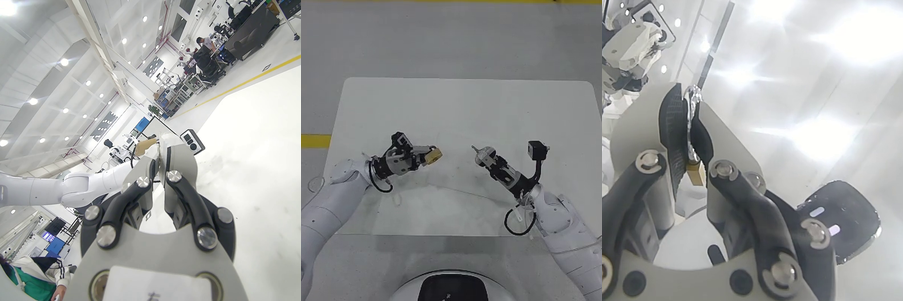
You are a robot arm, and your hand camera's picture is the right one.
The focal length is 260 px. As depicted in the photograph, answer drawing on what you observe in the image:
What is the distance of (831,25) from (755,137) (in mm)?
2408

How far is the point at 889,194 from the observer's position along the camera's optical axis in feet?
12.023

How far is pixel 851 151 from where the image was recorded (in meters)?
4.037

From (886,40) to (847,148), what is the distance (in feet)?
5.164

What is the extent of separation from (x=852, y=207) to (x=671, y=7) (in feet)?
26.182

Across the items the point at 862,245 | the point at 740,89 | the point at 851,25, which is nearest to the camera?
the point at 862,245

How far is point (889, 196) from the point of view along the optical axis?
3664mm

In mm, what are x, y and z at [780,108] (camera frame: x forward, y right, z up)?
(4889, 523, 794)

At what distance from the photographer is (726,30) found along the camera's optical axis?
5.731 meters

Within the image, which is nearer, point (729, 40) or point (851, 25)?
point (851, 25)

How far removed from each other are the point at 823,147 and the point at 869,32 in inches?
71.19

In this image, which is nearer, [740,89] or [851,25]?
[851,25]

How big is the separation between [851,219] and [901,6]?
3.897 metres

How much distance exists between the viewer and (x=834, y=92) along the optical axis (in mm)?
4182

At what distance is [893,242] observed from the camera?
11.795 feet

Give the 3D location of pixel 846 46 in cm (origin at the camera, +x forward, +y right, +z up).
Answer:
(402.0, 143.4, 159.7)

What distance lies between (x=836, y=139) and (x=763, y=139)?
1.392 m

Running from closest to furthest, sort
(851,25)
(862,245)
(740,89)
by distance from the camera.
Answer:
(862,245) < (851,25) < (740,89)

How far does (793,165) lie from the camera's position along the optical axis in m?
4.730

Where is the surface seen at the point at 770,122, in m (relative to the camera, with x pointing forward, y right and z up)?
(5.037, 0.344, 0.543)

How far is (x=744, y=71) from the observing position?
5.468 metres

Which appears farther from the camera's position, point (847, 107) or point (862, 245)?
point (847, 107)

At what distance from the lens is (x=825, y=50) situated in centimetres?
425.0
